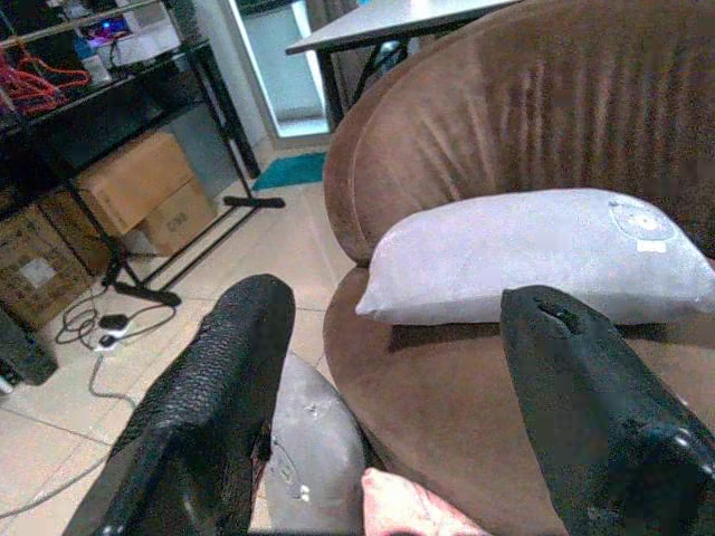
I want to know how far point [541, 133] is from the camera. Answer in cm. Around 77 centimeters.
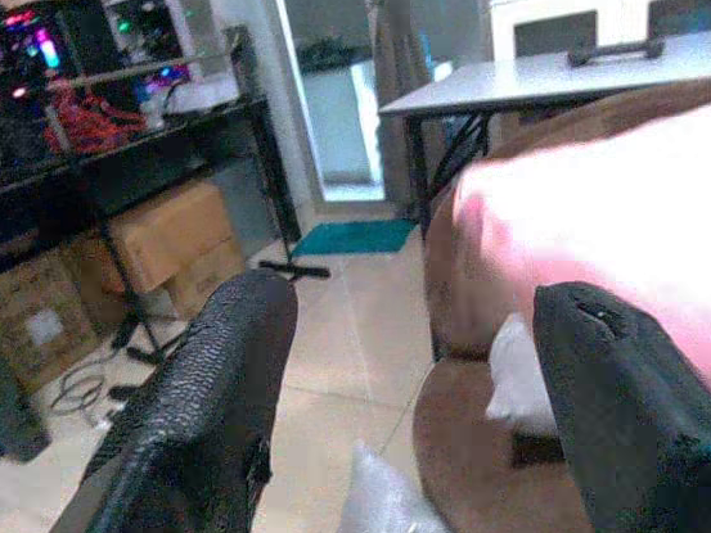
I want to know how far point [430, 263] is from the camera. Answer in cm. Around 83 centimeters.
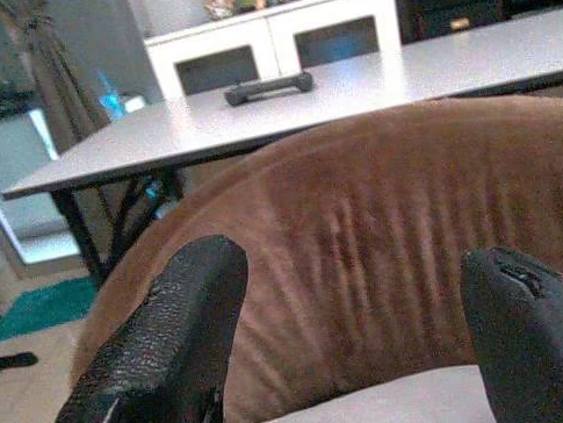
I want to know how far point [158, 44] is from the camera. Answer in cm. Around 134 centimeters.
